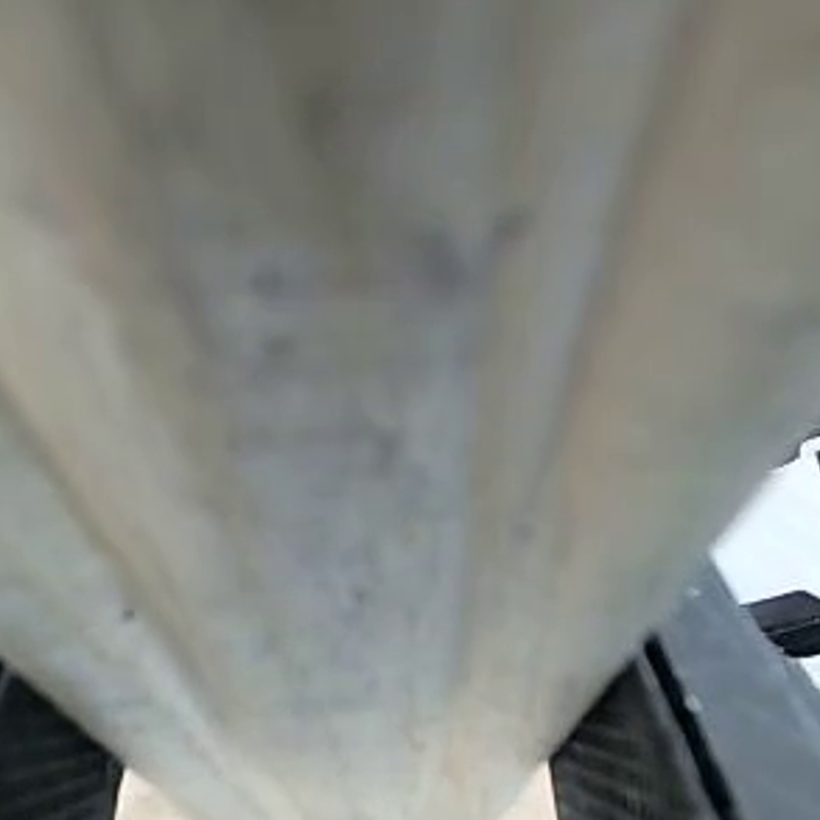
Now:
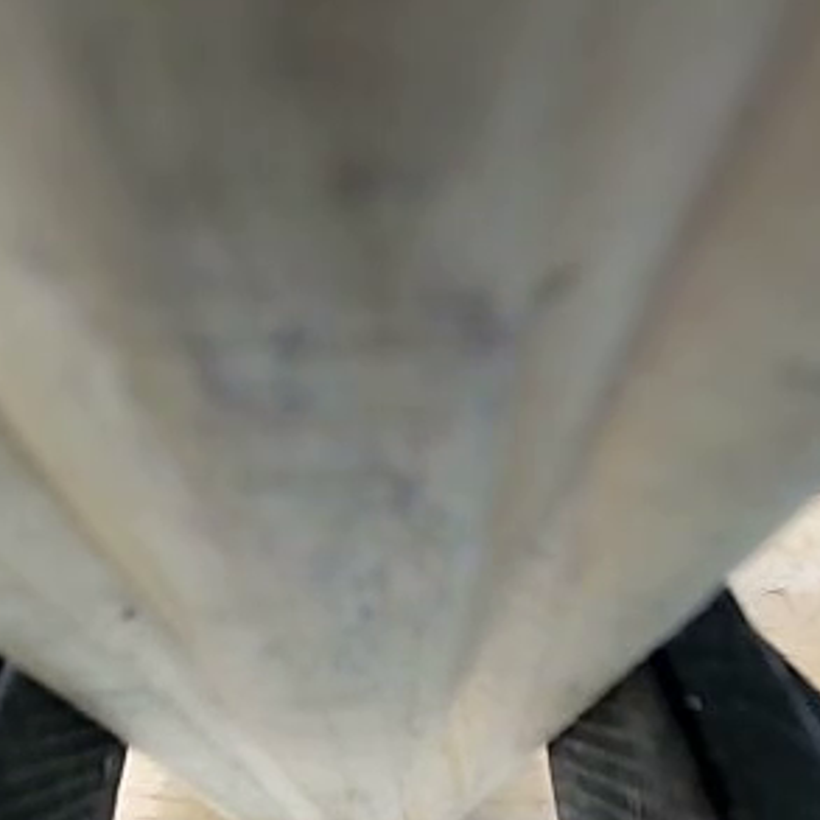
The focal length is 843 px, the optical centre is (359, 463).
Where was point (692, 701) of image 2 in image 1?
on the gripper
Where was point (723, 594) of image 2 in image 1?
on the gripper
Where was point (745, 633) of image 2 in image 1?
on the gripper
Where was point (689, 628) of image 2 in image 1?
on the gripper
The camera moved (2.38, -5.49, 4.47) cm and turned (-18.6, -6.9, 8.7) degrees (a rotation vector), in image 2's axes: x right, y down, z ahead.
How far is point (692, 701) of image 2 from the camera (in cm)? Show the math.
Same point in image 1: it moves with the camera, so can't triangulate
Depth ≈ 6.1 cm
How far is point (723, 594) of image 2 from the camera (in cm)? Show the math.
Same point in image 1: it moves with the camera, so can't triangulate
Depth ≈ 6.8 cm
